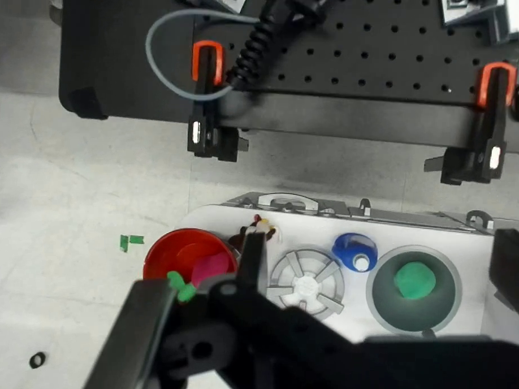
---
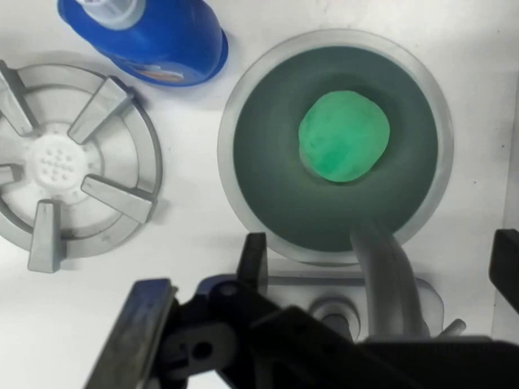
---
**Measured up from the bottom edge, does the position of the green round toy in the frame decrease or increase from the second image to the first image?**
decrease

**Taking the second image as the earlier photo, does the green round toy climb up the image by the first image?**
no

